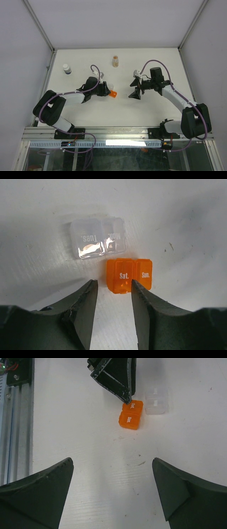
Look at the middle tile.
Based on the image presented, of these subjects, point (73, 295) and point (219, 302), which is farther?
point (219, 302)

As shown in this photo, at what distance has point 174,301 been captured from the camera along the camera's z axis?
0.784 ft

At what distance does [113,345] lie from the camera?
0.605 feet

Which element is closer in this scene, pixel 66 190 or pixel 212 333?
pixel 212 333

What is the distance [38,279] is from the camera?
13.8 centimetres

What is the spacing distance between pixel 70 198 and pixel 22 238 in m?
0.064

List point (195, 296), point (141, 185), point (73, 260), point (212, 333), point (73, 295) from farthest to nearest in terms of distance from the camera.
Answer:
point (195, 296) → point (141, 185) → point (73, 260) → point (73, 295) → point (212, 333)

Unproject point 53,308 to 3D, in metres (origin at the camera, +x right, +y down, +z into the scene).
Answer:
(-0.032, 0.022, 0.073)

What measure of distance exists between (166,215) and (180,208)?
38mm

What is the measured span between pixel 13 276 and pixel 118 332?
0.141 metres

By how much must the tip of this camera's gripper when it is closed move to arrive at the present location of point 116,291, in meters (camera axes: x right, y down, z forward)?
(0.003, 0.011, 0.007)

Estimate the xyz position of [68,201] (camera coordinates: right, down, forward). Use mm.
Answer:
(-48, -69, 148)

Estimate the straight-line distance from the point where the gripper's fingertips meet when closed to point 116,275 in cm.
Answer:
1.0

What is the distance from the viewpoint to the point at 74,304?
0.081m

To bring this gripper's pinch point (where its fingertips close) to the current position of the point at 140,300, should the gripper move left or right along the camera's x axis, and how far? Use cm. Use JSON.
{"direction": "right", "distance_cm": 1.8}

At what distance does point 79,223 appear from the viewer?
0.134 meters

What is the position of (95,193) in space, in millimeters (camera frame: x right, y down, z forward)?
(-21, -85, 162)

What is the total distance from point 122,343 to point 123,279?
97 millimetres

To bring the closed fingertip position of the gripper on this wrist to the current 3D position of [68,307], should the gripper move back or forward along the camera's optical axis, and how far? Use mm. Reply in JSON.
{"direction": "back", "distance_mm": 75}

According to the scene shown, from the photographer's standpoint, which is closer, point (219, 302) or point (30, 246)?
point (30, 246)

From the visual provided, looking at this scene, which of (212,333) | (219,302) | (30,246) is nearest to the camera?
(212,333)

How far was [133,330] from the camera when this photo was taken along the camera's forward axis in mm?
199

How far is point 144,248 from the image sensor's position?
20.1 cm

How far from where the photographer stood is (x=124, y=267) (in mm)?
158

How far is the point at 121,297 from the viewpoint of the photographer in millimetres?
186

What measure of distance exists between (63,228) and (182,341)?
0.468 ft

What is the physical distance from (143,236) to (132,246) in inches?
0.95
